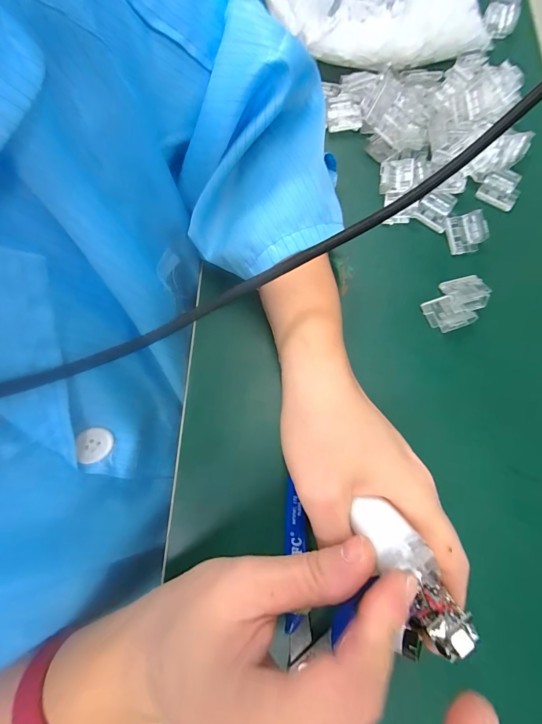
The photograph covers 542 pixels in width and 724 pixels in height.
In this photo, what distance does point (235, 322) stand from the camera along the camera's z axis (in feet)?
0.808

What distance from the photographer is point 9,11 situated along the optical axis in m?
0.105

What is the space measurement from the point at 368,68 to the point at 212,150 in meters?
0.206

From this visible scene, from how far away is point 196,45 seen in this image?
15.6 cm

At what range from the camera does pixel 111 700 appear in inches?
5.66

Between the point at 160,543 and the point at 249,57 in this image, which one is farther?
the point at 160,543

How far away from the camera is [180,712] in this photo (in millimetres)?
112

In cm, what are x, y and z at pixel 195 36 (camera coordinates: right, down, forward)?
(-3.6, -15.9, 15.5)

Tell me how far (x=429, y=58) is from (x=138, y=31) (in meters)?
0.282

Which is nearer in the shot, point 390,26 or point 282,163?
point 282,163

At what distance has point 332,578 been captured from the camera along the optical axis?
125mm

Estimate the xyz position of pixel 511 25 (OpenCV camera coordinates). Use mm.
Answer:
(225, -312, 280)

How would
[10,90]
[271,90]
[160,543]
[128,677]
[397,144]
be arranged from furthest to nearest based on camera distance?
1. [397,144]
2. [160,543]
3. [271,90]
4. [128,677]
5. [10,90]

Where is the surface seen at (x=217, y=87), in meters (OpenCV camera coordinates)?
(-0.026, -0.139, 0.161)

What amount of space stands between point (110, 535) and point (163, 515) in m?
0.039

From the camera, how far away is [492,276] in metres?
0.236

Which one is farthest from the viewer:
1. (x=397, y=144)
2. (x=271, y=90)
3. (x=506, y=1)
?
(x=506, y=1)

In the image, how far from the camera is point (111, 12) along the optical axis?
0.129 m

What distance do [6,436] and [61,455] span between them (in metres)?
0.025

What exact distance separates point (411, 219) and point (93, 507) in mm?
294

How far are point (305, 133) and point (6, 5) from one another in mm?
140

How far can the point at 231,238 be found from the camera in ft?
0.633

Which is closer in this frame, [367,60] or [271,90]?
[271,90]
